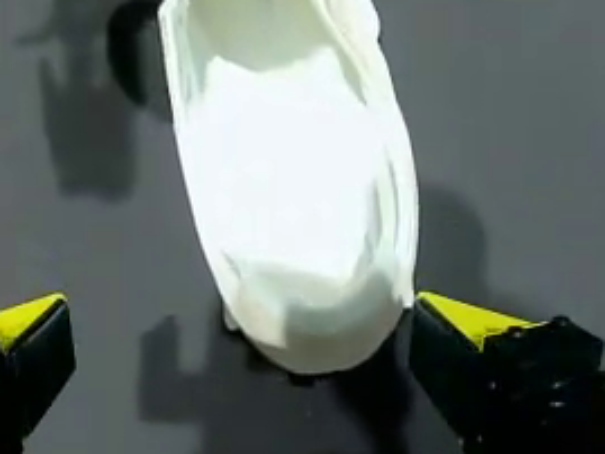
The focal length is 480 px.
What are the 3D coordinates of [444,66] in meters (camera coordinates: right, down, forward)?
(0.084, -0.089, 0.257)

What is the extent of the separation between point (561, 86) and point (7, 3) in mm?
393

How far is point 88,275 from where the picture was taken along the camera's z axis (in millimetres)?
250

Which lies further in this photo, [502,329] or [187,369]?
[187,369]

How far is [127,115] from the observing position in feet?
0.86

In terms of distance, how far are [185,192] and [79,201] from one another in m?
0.07

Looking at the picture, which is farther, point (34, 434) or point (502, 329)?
point (34, 434)

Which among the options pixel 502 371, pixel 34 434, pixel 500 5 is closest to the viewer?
pixel 502 371

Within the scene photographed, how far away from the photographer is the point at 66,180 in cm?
25.8

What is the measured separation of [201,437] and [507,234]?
19.3 cm

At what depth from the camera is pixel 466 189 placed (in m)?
0.25

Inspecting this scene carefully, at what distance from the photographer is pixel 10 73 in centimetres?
27.1

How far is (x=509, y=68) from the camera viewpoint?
254mm

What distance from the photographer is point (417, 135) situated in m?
0.25

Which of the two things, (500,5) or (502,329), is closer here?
(502,329)

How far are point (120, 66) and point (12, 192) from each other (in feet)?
0.35

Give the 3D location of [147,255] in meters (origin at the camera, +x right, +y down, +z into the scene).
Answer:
(-0.083, 0.017, 0.250)

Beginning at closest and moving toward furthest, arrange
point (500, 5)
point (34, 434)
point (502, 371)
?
1. point (502, 371)
2. point (34, 434)
3. point (500, 5)

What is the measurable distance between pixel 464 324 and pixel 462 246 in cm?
15.4

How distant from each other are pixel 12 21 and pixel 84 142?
128mm

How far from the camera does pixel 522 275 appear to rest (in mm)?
238

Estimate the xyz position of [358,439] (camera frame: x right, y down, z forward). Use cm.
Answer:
(3.2, 11.2, 23.2)

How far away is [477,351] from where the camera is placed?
8.7 centimetres
